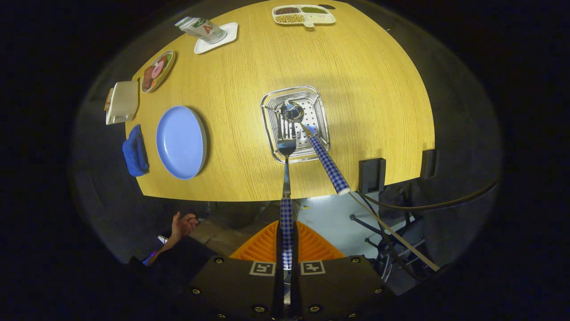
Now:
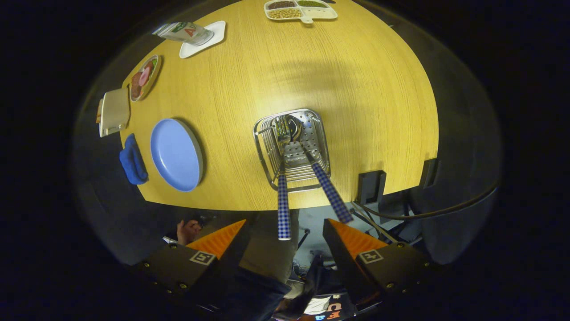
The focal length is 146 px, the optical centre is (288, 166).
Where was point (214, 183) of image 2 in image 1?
[215, 171]
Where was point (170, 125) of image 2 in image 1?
[180, 112]
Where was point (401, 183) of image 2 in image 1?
[402, 172]
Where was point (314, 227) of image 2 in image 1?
hidden
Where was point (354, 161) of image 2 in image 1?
[354, 148]
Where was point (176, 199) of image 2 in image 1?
[175, 191]
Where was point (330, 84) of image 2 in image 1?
[329, 77]
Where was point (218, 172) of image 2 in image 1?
[221, 159]
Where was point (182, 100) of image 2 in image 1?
[193, 91]
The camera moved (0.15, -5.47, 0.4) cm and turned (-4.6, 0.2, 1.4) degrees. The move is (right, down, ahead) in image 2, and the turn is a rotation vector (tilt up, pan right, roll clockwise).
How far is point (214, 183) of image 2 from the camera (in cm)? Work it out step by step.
Match in image 1: (215, 171)
Lens distortion: too large to triangulate
Depth by eye ≈ 31.5 cm
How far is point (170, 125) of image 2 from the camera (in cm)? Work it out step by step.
Match in image 1: (180, 112)
Lens distortion: too large to triangulate
Depth by eye ≈ 25.2 cm
